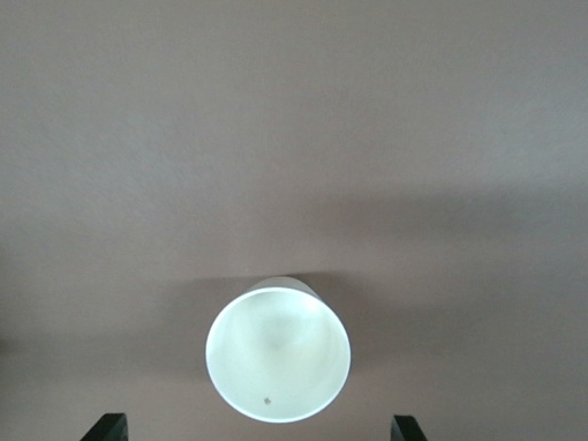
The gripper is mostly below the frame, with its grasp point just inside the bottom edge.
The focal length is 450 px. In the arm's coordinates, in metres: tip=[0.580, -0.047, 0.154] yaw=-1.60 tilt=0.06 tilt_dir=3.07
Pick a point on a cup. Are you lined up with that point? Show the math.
Cup: at (277, 341)
Spot straight below the gripper: (273, 327)
Error right in the picture: about 0.002 m
Error up in the picture: about -0.010 m
Picture right, in the arm's axes = (cos(yaw), sin(yaw)) = (cos(-1.60), sin(-1.60)) = (-0.029, -1.000)
Picture up, in the arm's axes = (-sin(yaw), cos(yaw)) = (1.000, -0.029)
Move = error right * picture right + error up * picture up = 0.002 * (-0.029, -1.000) + (-0.010) * (1.000, -0.029) = (-0.010, -0.002) m
Goal = tip + move = (0.580, -0.047) + (-0.010, -0.002) = (0.570, -0.049) m
Length of the move = sqrt((-0.010)^2 + (-0.002)^2) = 0.010 m
Lined up (within 0.02 m)? 0.010 < 0.02, so yes
